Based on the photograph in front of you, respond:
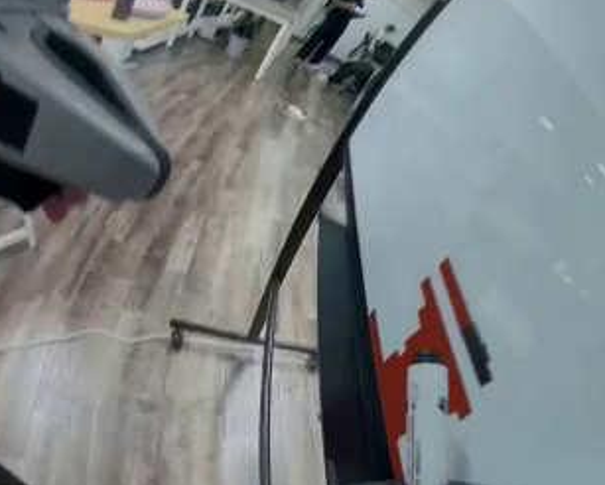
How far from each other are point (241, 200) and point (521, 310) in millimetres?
1820

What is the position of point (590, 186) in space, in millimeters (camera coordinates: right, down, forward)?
(130, -39, 103)

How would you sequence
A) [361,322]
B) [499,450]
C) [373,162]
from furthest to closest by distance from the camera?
[373,162] > [361,322] > [499,450]

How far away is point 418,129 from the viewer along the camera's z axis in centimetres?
32.7

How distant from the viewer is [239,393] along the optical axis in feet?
3.270

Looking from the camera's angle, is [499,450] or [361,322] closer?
[499,450]

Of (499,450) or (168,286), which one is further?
(168,286)

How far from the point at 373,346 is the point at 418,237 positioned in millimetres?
101

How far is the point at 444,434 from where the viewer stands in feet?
0.293

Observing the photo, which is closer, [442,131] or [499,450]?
[499,450]

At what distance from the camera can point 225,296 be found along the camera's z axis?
1313 mm

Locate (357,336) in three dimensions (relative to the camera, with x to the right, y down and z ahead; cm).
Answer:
(4.6, 8.2, 25.7)

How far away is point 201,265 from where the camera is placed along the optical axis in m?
1.387

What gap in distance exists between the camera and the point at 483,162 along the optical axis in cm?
19.2

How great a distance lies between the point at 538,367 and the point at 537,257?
0.189ft

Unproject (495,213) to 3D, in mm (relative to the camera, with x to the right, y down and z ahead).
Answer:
(113, -24, 160)

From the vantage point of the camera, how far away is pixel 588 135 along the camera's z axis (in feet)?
0.374

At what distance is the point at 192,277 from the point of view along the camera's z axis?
132.0 cm

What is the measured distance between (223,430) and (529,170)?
1.049m

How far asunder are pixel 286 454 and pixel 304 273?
3.009ft

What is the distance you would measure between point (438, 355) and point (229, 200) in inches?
70.25

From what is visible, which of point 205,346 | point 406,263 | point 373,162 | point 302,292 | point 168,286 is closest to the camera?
point 406,263

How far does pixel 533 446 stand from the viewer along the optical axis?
0.254 feet
